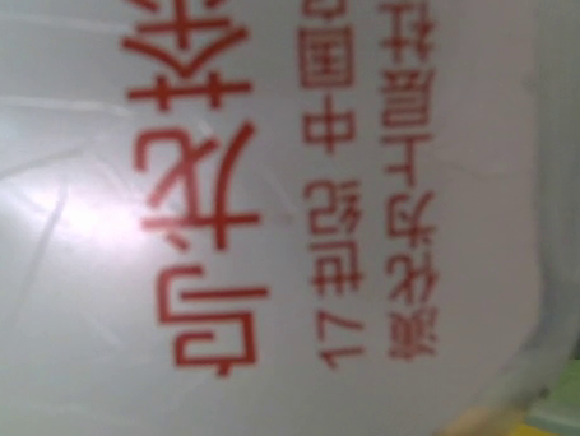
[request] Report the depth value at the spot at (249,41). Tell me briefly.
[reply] Roughly 2.1 inches.
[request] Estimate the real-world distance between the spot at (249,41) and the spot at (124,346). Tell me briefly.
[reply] It's about 1.4 inches.
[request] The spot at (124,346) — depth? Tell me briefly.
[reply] The depth is 2.0 inches.
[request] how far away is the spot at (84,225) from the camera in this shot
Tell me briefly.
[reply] Close to 2.0 inches.
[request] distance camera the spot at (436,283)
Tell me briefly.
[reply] 2.2 inches from the camera.
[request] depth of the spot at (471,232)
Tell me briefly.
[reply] Close to 2.2 inches.
